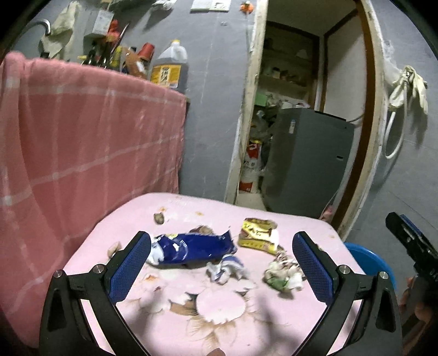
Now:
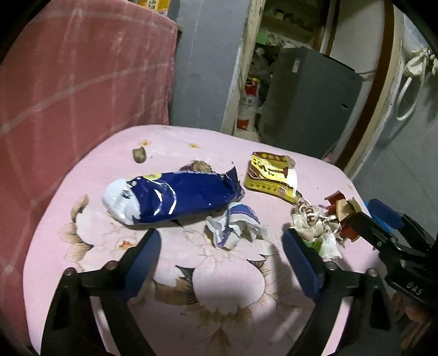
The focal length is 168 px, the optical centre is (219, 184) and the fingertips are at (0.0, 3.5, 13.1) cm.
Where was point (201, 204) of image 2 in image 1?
[204, 255]
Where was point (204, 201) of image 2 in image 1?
[206, 253]
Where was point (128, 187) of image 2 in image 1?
[156, 241]
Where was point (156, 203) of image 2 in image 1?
[174, 252]
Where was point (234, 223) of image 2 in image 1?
[224, 266]
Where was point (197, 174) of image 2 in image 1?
[201, 235]
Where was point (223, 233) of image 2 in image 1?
[218, 274]
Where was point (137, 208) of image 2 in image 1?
[161, 254]
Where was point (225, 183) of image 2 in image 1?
[221, 242]
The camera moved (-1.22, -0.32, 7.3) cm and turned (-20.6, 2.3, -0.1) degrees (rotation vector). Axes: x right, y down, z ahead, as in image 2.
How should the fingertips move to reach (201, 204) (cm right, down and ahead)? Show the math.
Same point in image 1: (204, 255)
Lens distortion: too large to triangulate
Depth by eye ≈ 13.4 cm
Right of the camera = (x − centre x) × depth / focal length = (201 − 219) × 13.4 / 168 = -1.4 cm
Down from the camera = (y − centre y) × depth / focal length = (204 − 184) × 13.4 / 168 = 1.6 cm
From the fingertips = (right, down, depth) − fingertips = (-1.4, 1.6, 13.4) − (0.0, 3.5, 13.1) = (-1.4, -1.9, 0.3) cm
Between the fingers? maybe
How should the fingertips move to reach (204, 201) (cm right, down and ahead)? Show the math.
Same point in image 1: (206, 253)
Lens distortion: too large to triangulate
Depth by eye ≈ 13.6 cm
Right of the camera = (x − centre x) × depth / focal length = (204 − 219) × 13.6 / 168 = -1.2 cm
Down from the camera = (y − centre y) × depth / focal length = (201 − 184) × 13.6 / 168 = 1.4 cm
From the fingertips = (right, down, depth) − fingertips = (-1.2, 1.4, 13.6) − (0.0, 3.5, 13.1) = (-1.2, -2.1, 0.5) cm
Between the fingers? no
